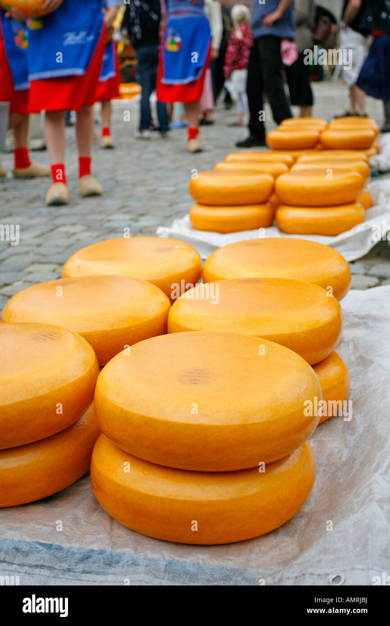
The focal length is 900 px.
The actual distance between the round cheese wheel at 200,496 and the stack of cheese wheels at 205,436 is close to 0.10m.
As far as I can tell, the round cheese wheel at 200,496 is 1.40m from the camera.
The stack of cheese wheels at 205,436 appears at a camera distance of 1.38m.
Looking through the camera, the spot at 188,439 is about 1.38m away.
Between the spot at 340,212 and the spot at 204,365, the one lying at greater depth is the spot at 340,212.
